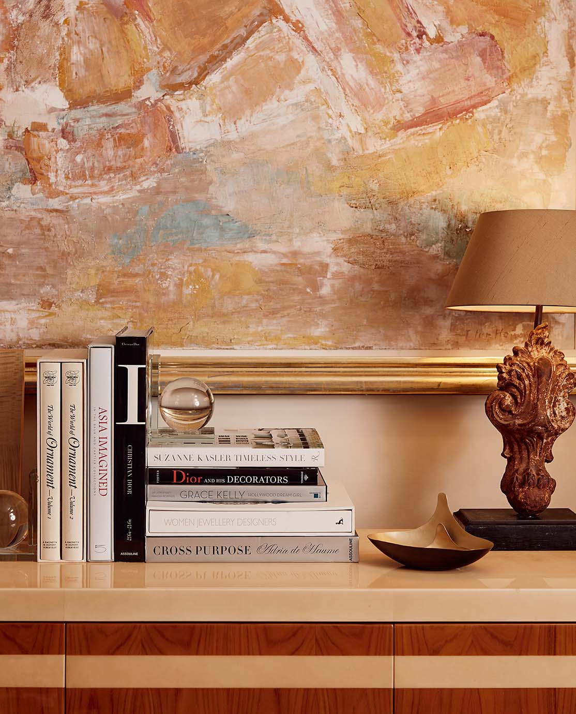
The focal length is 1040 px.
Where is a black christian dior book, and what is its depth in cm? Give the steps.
Position in the image: (129, 443)
Edges: (129, 559), (131, 330)
Span in pixels = sqrt((131 - 129)^2 + (559 - 330)^2) = 229 px
Physical span: about 35.6 cm
Depth = focal length * physical span / span in pixels = 1040 * 35.6 / 229 = 161.7 cm
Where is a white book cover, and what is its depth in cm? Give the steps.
Position in the image: (101, 452)
Edges: (101, 343), (101, 559)
Span in pixels = 559 - 343 = 216 px
Physical span: about 33.5 cm
Depth = focal length * physical span / span in pixels = 1040 * 33.5 / 216 = 161.3 cm
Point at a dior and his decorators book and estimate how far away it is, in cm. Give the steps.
Position in the image: (236, 485)
Edges: (148, 485), (326, 486)
Span in pixels = sqrt((326 - 148)^2 + (486 - 485)^2) = 178 px
Physical span: about 27.9 cm
Depth = focal length * physical span / span in pixels = 1040 * 27.9 / 178 = 163.0 cm
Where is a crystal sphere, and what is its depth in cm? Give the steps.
Position in the image: (186, 404)
Edges: (161, 414), (212, 394)
Span in pixels = sqrt((212 - 161)^2 + (414 - 394)^2) = 55 px
Physical span: about 9.3 cm
Depth = focal length * physical span / span in pixels = 1040 * 9.3 / 55 = 175.9 cm
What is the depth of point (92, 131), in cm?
189.5
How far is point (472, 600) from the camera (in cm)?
148.0
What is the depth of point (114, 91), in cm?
189.7
